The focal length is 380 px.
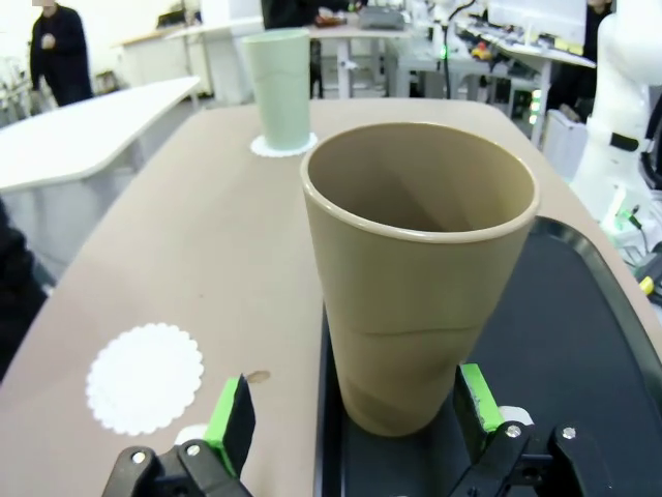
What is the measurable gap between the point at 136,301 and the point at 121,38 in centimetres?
551.0

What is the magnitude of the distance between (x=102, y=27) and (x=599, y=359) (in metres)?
5.947

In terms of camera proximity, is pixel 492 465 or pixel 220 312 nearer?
pixel 492 465

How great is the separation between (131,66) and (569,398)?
4439 millimetres

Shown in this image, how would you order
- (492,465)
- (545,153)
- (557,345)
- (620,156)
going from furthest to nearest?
(545,153)
(620,156)
(557,345)
(492,465)

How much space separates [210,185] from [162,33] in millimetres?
3887

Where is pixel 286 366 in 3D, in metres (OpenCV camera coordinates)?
(-0.030, 0.076, 0.252)

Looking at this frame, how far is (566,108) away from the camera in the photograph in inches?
67.34

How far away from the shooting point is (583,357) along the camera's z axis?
9.15 inches

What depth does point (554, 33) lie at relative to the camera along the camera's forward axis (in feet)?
4.817

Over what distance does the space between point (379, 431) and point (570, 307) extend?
195mm

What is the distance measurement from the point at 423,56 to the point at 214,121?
4.911 ft

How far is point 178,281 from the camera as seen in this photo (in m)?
0.323

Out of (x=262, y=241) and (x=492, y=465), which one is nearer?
(x=492, y=465)

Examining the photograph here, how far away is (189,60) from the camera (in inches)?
117.06

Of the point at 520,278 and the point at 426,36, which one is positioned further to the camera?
the point at 426,36

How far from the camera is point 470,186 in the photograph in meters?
0.161

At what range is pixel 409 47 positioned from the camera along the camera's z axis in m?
1.855

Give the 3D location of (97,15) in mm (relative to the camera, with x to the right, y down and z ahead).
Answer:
(-3230, -3341, 3755)

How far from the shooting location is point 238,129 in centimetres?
58.9

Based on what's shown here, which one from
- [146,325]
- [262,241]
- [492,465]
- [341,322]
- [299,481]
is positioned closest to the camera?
[492,465]

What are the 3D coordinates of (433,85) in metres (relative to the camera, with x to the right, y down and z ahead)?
(0.641, -1.046, 2.111)

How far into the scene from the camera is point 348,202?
0.170 meters
